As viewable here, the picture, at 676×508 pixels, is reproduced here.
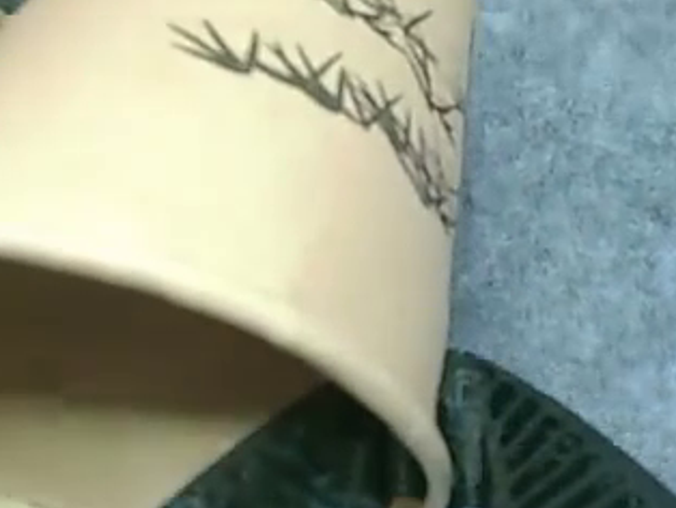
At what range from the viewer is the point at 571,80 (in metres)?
0.19

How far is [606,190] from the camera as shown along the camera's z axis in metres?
0.20

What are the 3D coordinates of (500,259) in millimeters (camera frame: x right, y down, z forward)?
(34, 1, 201)

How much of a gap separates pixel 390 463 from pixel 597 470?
0.079 ft

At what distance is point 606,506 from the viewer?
3.79 inches

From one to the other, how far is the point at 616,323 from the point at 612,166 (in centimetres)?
3.3

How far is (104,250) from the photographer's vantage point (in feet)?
0.29

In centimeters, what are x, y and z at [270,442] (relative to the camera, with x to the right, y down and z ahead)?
(-0.7, 2.0, 10.9)

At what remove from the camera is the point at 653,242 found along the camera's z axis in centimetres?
19.5

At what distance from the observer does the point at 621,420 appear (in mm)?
203

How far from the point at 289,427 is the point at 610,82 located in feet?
0.38

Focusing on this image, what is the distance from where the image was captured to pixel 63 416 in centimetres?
15.2

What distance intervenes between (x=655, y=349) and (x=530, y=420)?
99 mm

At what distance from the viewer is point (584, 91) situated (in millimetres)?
193

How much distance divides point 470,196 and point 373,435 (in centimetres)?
9.7

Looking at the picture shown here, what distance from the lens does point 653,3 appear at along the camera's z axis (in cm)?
18.8

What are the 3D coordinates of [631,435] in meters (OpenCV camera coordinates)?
(0.062, 0.039, 0.204)
